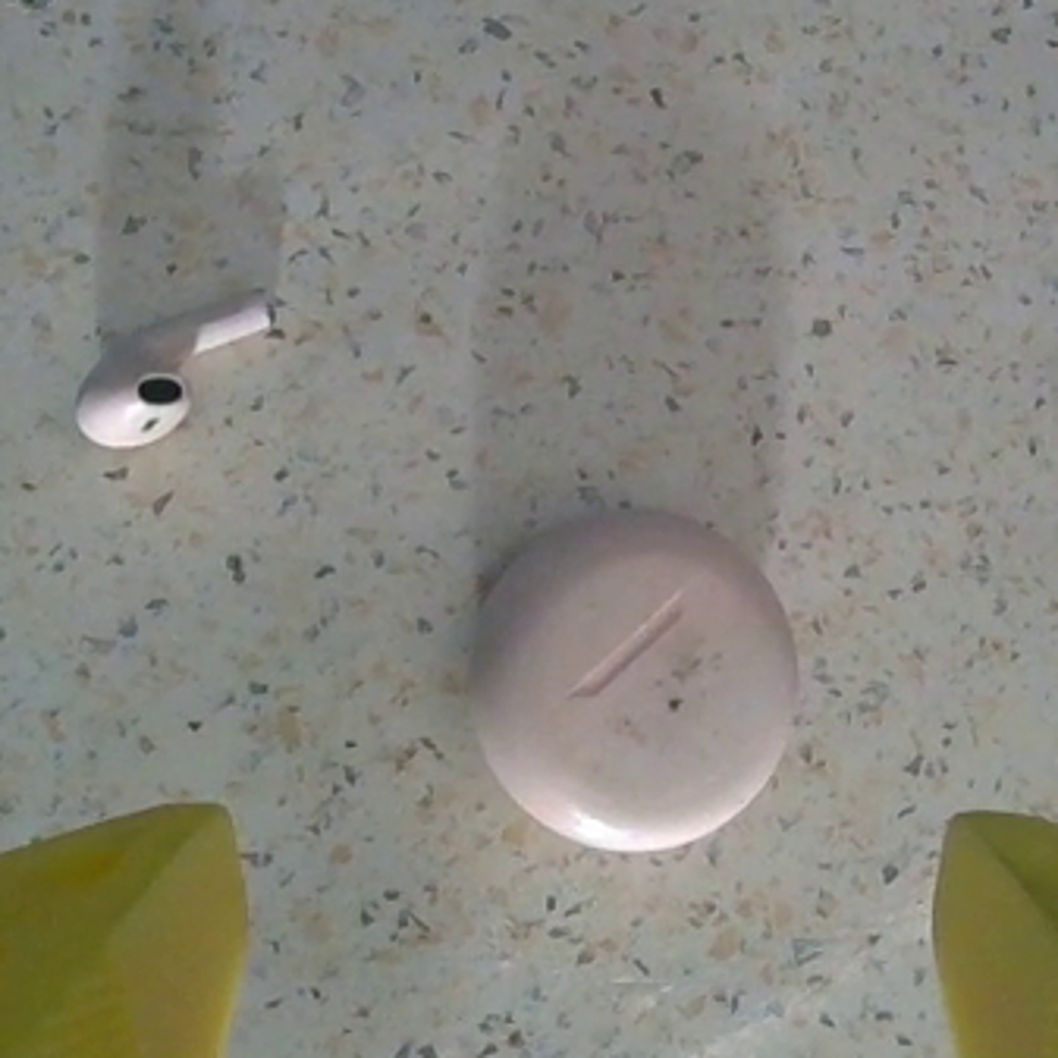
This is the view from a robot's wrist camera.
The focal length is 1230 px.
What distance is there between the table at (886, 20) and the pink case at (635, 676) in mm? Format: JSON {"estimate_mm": 130}
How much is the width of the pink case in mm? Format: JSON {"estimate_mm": 47}
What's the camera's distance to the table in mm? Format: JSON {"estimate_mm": 223}
